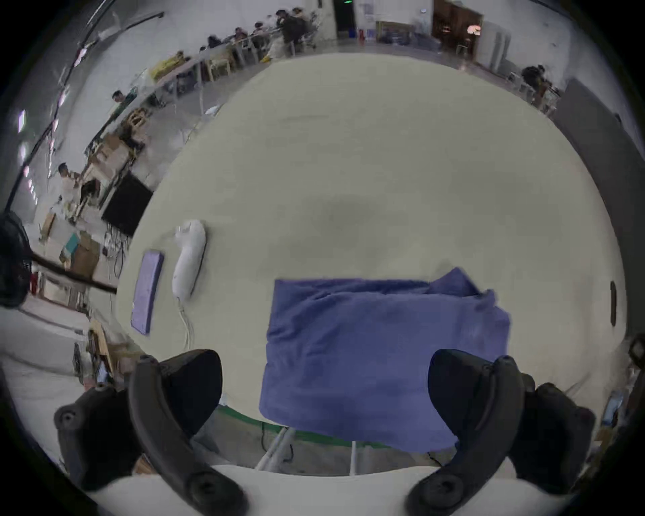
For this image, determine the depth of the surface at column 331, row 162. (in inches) 15 inches
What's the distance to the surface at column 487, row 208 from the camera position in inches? 12 inches
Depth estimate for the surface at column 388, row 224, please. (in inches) 12 inches
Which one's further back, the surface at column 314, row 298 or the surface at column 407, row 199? the surface at column 407, row 199
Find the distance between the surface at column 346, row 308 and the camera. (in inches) 10 inches
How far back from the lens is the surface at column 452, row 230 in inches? 11 inches
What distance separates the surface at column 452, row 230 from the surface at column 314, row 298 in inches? 10 inches
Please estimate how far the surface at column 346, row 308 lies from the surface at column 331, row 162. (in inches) 12 inches
